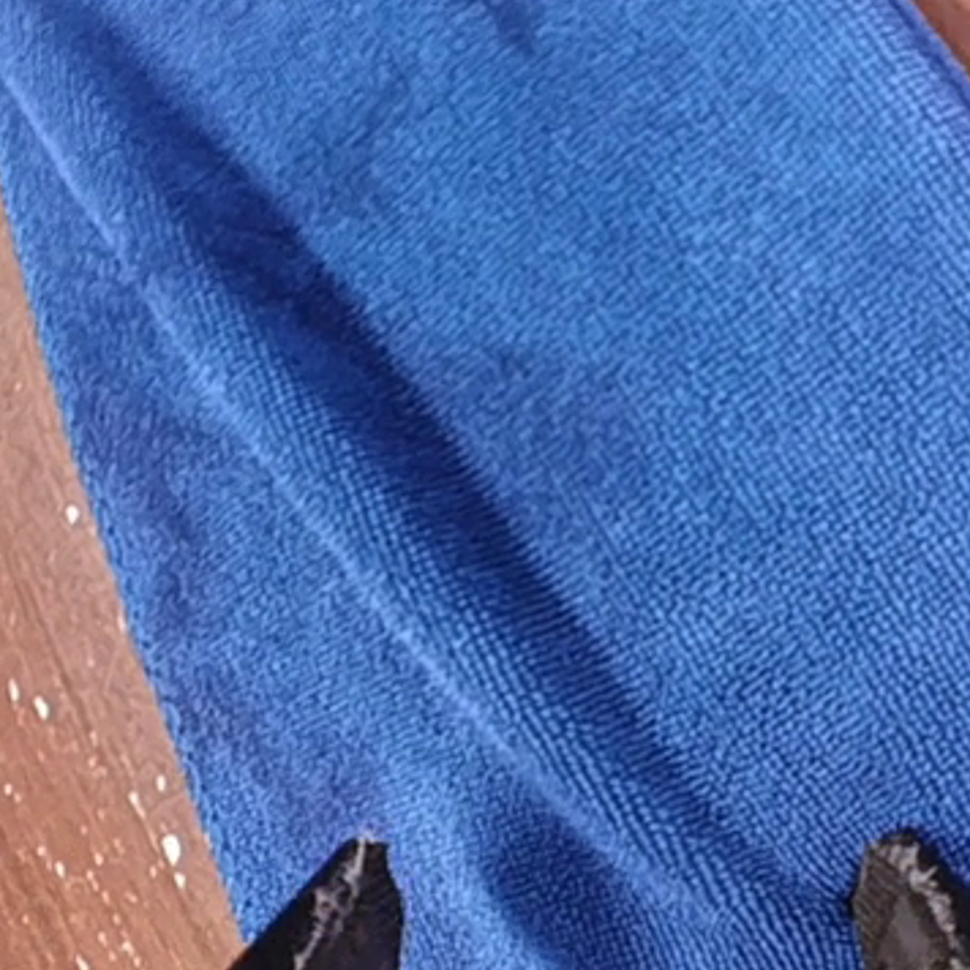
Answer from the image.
what correction lines the end effector up with the blue cloth @ <647, 472>? horizontal and vertical
0.1 inches right; 1.4 inches up.
How much distance separates the camera from the blue cloth @ <647, 472>?
About 4.2 inches.
